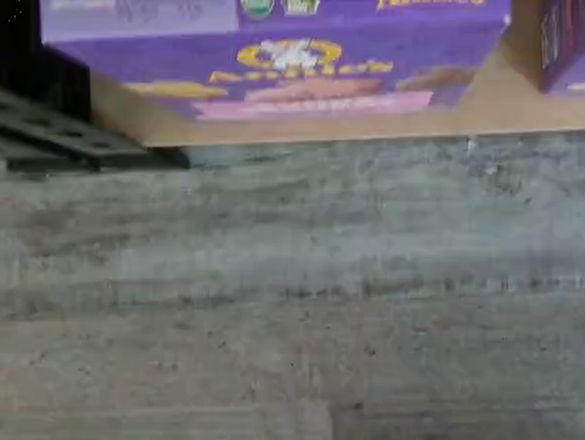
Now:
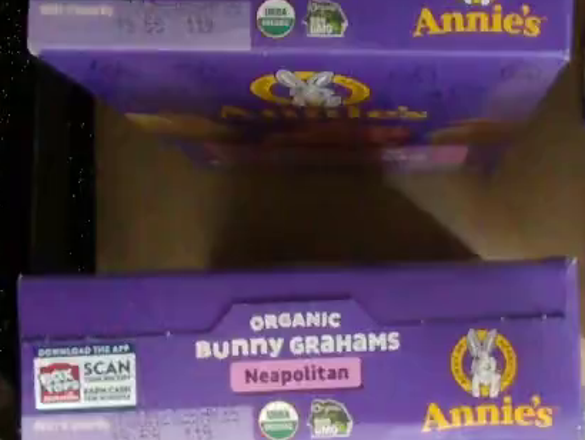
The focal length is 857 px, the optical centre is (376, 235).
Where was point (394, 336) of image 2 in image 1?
out of view
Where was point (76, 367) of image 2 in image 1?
out of view
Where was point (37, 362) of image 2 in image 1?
out of view
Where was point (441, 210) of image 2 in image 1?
out of view
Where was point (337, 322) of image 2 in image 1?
out of view
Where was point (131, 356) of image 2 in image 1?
out of view
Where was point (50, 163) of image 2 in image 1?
out of view
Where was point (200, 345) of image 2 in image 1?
out of view
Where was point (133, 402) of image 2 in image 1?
out of view
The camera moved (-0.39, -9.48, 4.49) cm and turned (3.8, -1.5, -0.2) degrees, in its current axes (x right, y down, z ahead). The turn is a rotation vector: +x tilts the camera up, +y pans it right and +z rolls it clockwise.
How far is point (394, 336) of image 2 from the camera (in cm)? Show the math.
Match in image 1: out of view, so can't triangulate
Depth ≈ 20.6 cm
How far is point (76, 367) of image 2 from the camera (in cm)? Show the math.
Match in image 1: out of view, so can't triangulate
Depth ≈ 20.9 cm
